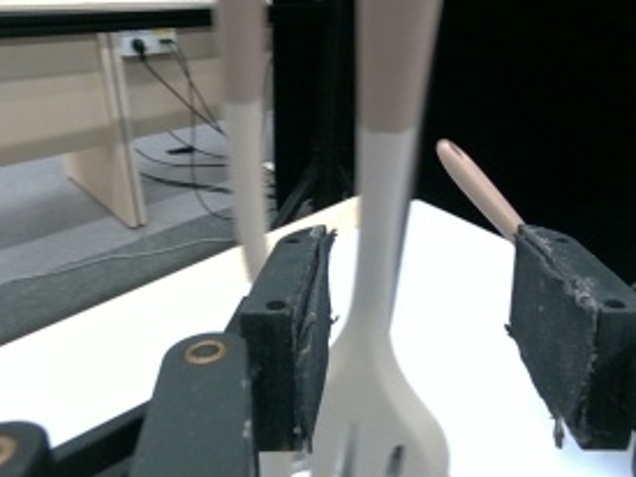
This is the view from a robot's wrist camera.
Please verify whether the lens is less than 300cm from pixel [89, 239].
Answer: Yes.
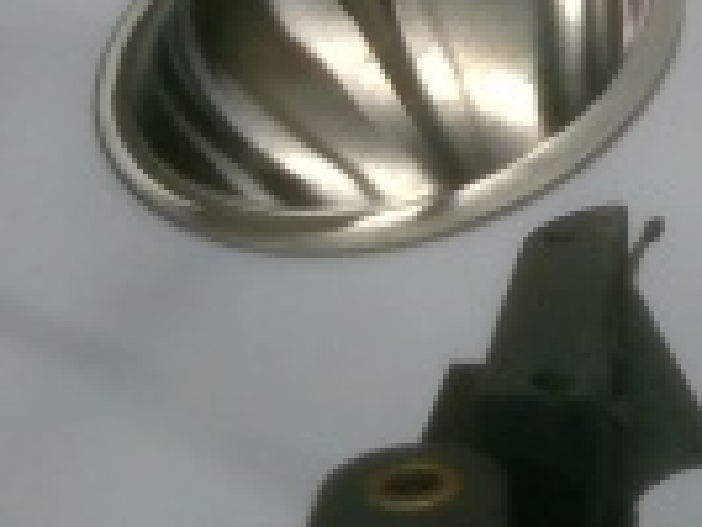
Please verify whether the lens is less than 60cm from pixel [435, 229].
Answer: Yes.
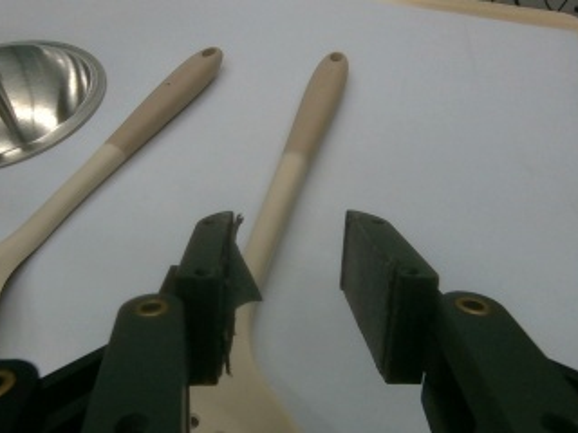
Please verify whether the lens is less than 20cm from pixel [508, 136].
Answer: No.
